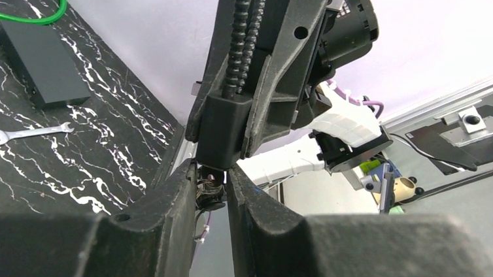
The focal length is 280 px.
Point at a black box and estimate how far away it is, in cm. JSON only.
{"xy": [43, 65], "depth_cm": 49.3}
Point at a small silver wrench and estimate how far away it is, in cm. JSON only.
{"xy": [4, 135], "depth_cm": 40.7}
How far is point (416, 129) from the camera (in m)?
0.76
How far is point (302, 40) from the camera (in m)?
0.16
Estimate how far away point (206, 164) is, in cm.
13.1
